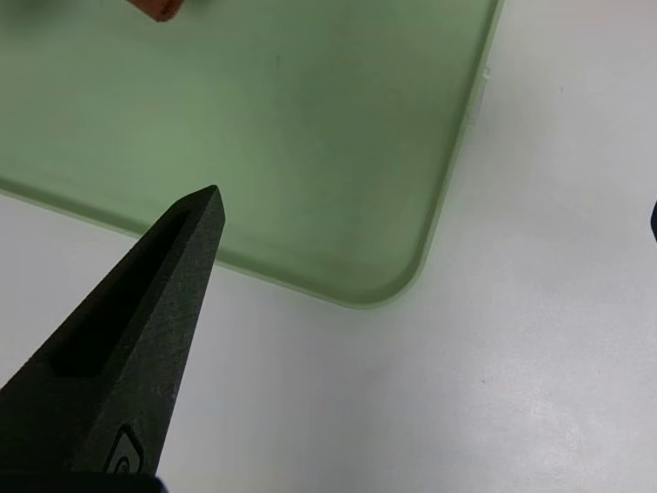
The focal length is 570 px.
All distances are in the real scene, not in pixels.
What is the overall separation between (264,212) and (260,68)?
0.080m

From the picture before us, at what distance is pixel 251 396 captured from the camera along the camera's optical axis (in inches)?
12.64

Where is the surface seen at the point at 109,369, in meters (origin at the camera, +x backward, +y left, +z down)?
(-0.077, 0.028, 0.016)

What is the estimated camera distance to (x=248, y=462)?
1.058 ft

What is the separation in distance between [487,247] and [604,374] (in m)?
0.088

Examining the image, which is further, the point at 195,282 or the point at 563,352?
the point at 563,352

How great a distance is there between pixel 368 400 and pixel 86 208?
194 millimetres

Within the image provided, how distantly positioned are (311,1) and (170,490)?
285mm

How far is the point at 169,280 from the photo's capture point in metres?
0.094

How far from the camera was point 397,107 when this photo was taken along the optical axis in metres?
0.299

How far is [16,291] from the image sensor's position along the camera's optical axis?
35.1 cm

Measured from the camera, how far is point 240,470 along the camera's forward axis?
32.4 centimetres

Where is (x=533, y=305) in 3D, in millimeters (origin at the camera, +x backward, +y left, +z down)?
(-286, -107, 31)

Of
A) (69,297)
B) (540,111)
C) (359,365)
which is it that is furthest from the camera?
(69,297)

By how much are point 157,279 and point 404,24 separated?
248mm

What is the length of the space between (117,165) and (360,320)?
16.4 cm

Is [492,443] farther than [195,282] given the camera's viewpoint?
Yes

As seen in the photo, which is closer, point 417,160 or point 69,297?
point 417,160

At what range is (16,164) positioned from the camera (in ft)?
1.142

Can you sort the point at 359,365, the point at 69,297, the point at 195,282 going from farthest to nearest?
the point at 69,297 > the point at 359,365 > the point at 195,282

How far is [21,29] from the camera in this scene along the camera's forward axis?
1.133ft

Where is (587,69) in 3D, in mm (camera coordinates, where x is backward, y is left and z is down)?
(-277, -134, -92)

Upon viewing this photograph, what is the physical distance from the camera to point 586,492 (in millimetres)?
282
